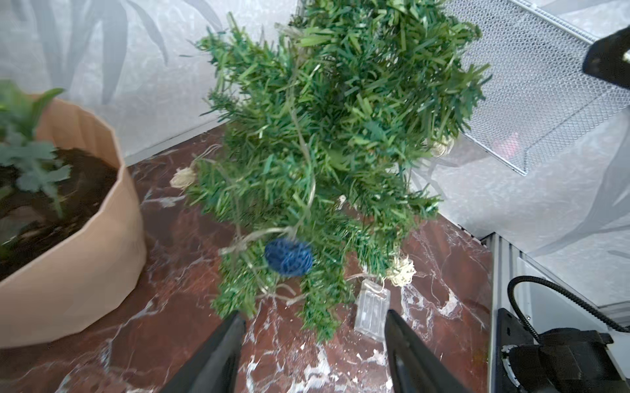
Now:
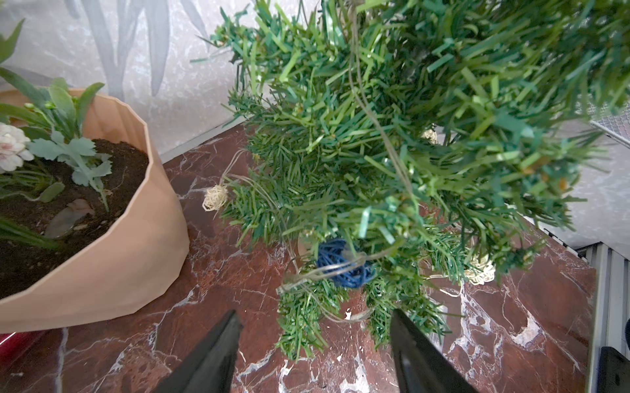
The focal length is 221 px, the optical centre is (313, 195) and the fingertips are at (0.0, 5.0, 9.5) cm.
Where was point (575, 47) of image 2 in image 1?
[425, 95]
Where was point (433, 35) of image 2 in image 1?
[348, 73]
